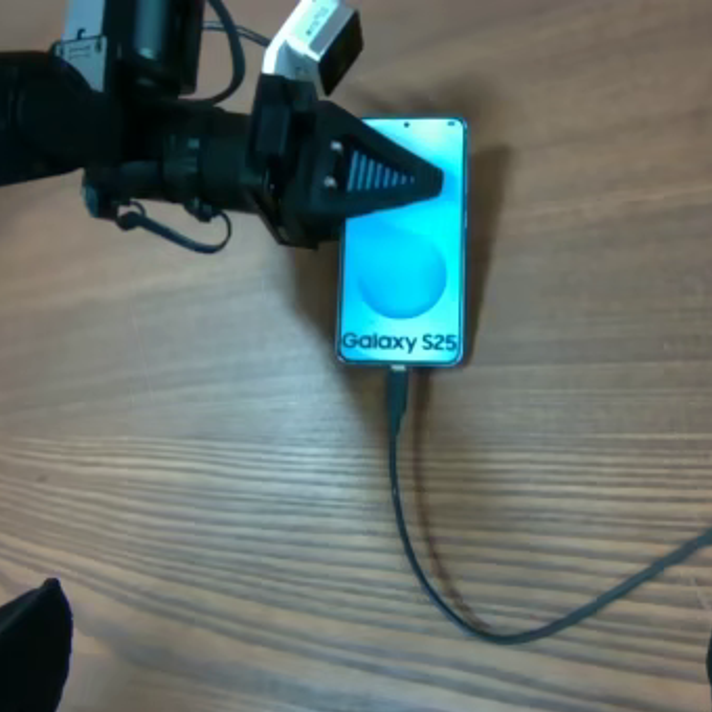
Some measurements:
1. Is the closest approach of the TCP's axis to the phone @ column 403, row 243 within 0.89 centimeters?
no
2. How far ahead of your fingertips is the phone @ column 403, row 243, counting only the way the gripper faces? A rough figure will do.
approximately 31 centimeters
